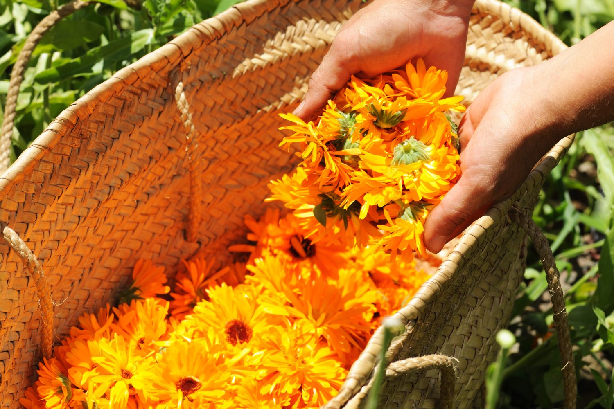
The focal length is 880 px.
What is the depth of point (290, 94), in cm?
69.0
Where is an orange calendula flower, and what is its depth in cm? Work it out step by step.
Position in the image: (229, 316)
Edge pixels: (180, 325), (278, 320)
Span in the image = √((278 − 180)² + (325 − 320)²) = 98 px
Real span ≈ 6.8 cm
Depth = focal length × real span ÷ span in the image = 880 × 6.8 ÷ 98 = 61.1 cm
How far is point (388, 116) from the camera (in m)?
0.535
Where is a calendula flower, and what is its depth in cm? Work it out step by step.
Position in the image: (324, 306)
Edge pixels: (265, 288), (369, 319)
Span in the image = √((369 − 265)² + (319 − 288)²) = 109 px
Real span ≈ 7.5 cm
Depth = focal length × real span ÷ span in the image = 880 × 7.5 ÷ 109 = 60.6 cm
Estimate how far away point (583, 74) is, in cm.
50.8
